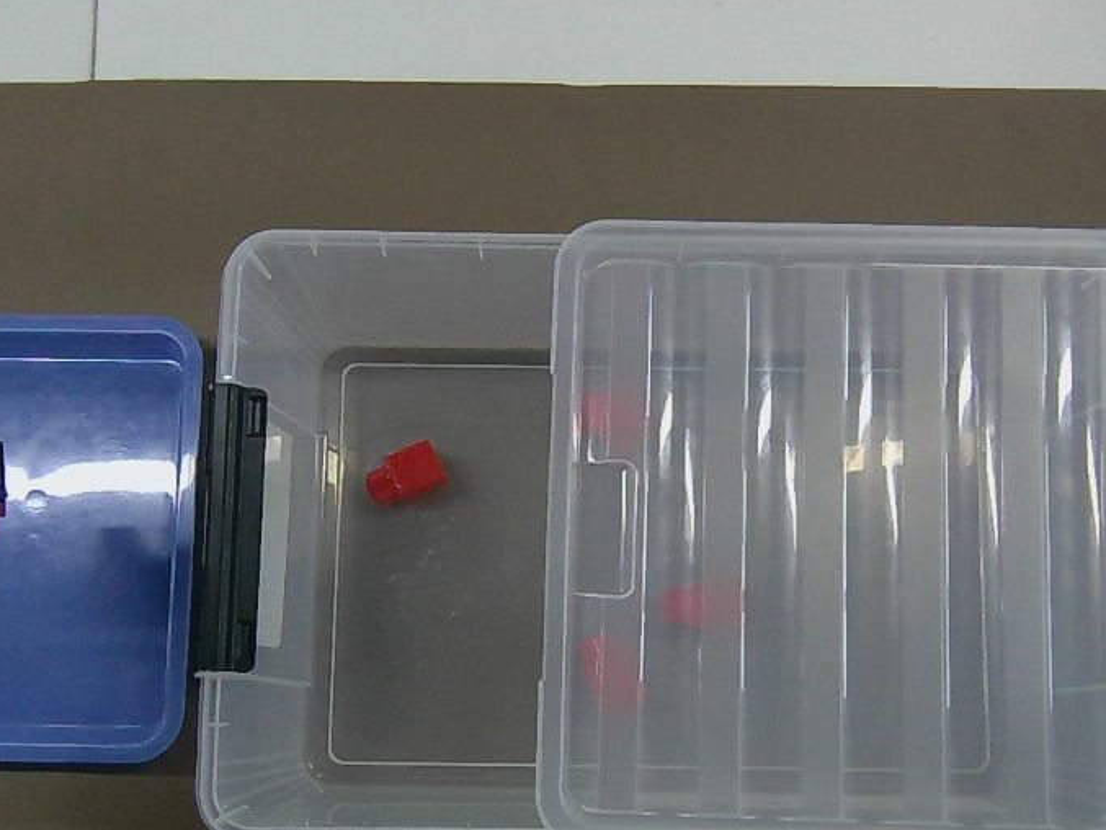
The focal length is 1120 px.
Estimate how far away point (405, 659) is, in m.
0.847
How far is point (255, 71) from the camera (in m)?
0.901
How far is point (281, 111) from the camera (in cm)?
89.3
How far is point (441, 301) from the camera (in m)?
0.879
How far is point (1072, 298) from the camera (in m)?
0.727
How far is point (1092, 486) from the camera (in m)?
0.683
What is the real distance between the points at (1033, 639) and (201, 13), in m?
0.794
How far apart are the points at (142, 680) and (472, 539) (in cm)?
26.9
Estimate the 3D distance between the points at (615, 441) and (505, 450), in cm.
19.1
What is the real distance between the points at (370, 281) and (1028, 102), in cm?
54.4
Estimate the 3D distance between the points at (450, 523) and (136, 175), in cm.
37.6
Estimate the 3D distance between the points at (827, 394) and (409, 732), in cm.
39.3
